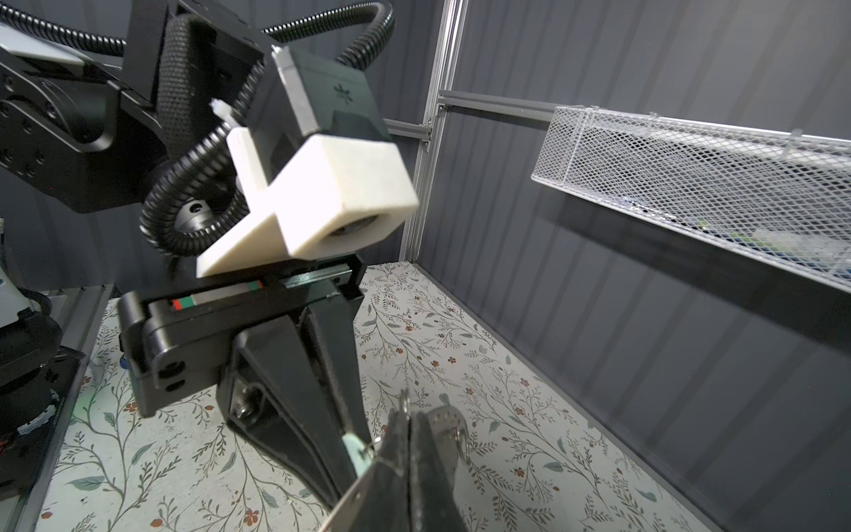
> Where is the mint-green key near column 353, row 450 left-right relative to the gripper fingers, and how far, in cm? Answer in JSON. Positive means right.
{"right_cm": -2.0}
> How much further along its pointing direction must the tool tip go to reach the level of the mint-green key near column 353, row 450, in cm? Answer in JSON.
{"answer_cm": 0.9}
